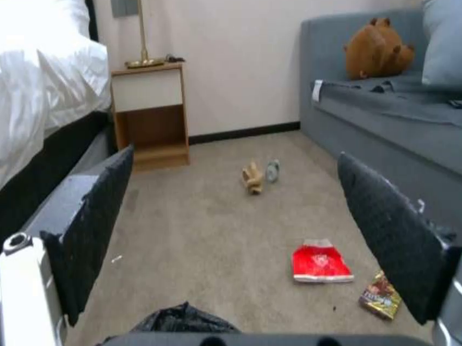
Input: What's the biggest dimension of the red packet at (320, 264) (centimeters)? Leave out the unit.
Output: 15.8
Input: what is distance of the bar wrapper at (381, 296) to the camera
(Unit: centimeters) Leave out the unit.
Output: 68.9
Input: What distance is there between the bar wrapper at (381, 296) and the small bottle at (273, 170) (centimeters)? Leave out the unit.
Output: 67.2
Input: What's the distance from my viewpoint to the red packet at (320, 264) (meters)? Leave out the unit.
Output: 0.773
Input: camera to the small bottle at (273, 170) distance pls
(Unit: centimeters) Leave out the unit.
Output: 130.3
